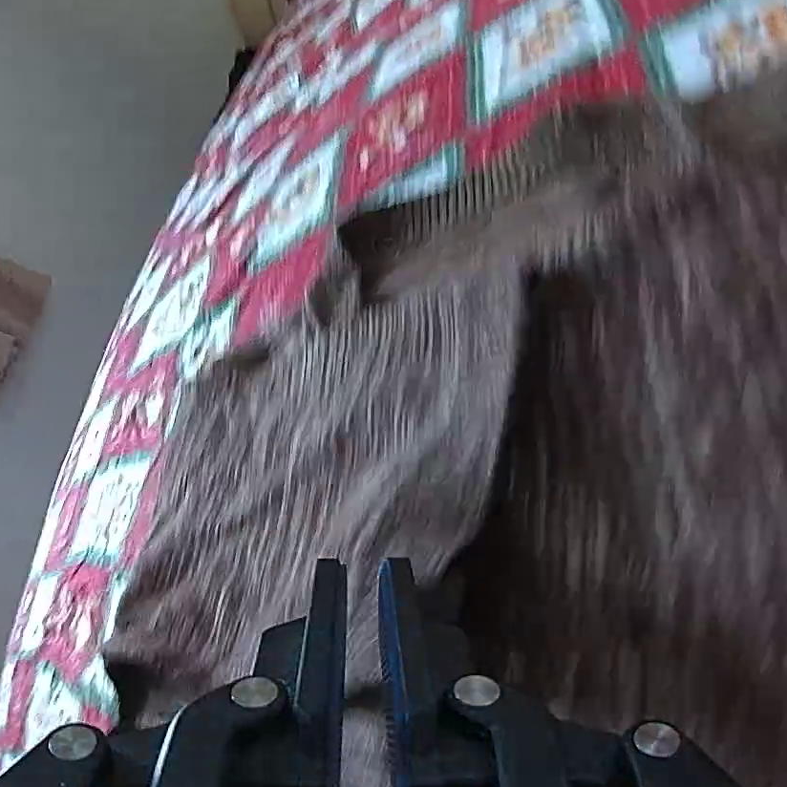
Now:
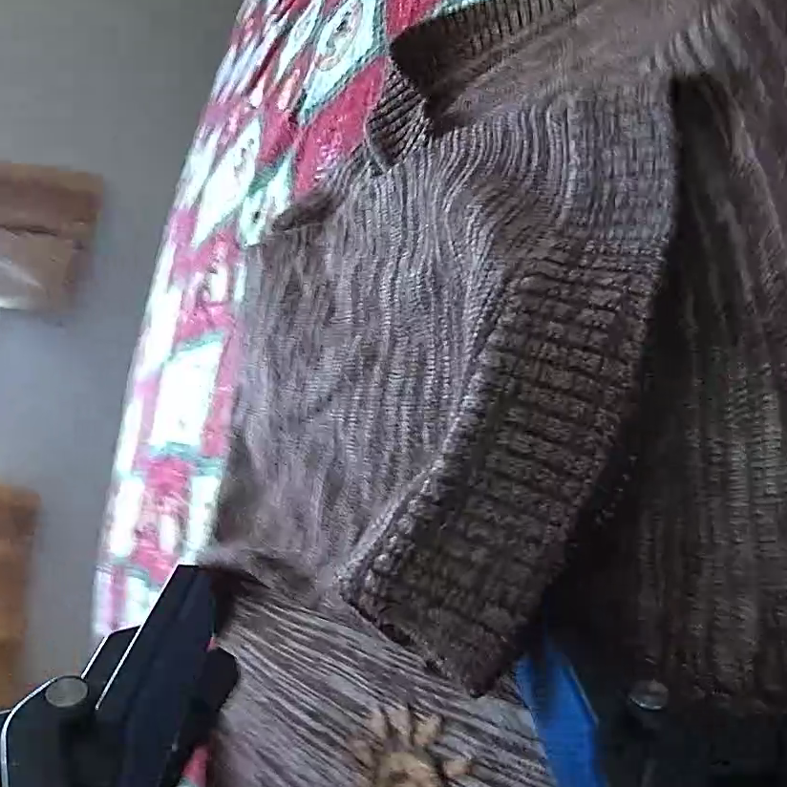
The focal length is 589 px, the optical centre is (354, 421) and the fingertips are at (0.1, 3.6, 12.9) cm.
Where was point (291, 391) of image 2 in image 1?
[208, 513]
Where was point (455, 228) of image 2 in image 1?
[362, 395]
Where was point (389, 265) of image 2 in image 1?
[304, 417]
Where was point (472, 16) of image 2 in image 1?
[410, 210]
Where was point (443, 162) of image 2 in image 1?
[362, 334]
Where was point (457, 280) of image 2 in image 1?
[357, 440]
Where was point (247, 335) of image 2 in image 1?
[173, 460]
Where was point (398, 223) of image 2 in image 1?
[318, 381]
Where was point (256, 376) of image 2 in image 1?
[177, 497]
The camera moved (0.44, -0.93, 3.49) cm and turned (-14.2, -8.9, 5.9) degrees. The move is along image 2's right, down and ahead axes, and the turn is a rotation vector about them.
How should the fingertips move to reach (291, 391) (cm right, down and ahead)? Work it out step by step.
In image 1: (208, 513)
Lens distortion: too large to triangulate
Estimated depth ≈ 23.4 cm
Right of the camera = (x − centre x) × depth / focal length = (291 − 354) × 23.4 / 589 = -2.5 cm
Down from the camera = (y − centre y) × depth / focal length = (391 − 421) × 23.4 / 589 = -1.2 cm
Offset = (right, down, depth) − fingertips = (-2.5, -1.2, 23.4) − (0.1, 3.6, 12.9) = (-2.6, -4.8, 10.5) cm
Between the fingers? no
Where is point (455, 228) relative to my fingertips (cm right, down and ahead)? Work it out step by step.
In image 1: (362, 395)
Lens distortion: small
Corrected for the turn = (362, 395) rotated by (14.2, 8.9, -5.9) degrees = (446, 237)
Disparity in x = 446 − 455 = -9 px, too small to triangulate
Estimated depth ≈ 14.7 cm
Right of the camera ≈ 2.6 cm
Down from the camera ≈ -5.1 cm
Offset = (right, down, depth) − fingertips = (2.6, -5.1, 14.7) − (0.1, 3.6, 12.9) = (2.5, -8.7, 1.8) cm
Between the fingers? no
